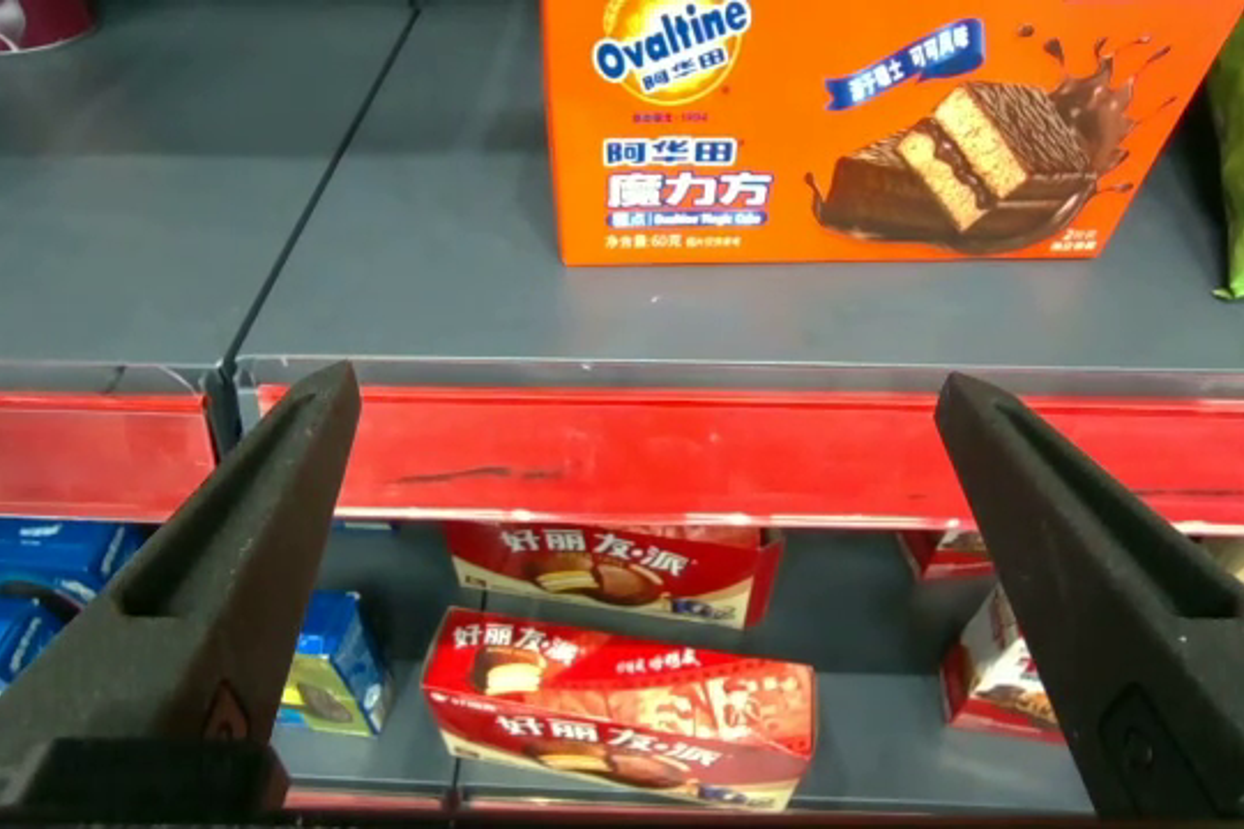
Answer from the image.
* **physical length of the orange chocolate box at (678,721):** 24.5 cm
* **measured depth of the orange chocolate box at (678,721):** 46.1 cm
